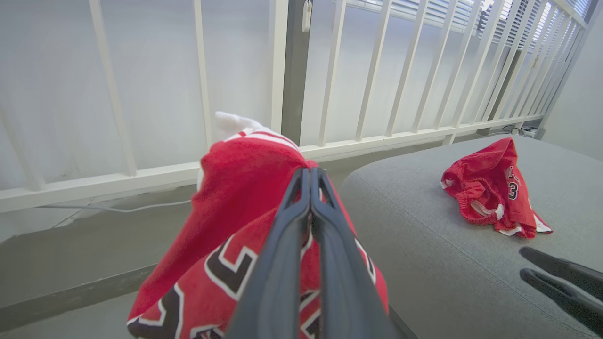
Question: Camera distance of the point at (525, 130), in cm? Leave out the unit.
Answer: 202.9

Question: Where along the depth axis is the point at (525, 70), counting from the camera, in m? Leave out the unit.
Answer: 1.614

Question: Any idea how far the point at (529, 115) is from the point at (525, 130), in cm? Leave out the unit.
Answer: 15.3

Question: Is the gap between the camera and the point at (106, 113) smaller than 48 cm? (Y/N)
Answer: N.

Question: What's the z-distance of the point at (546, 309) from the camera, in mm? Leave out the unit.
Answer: 299

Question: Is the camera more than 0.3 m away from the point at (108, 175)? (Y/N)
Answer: Y.

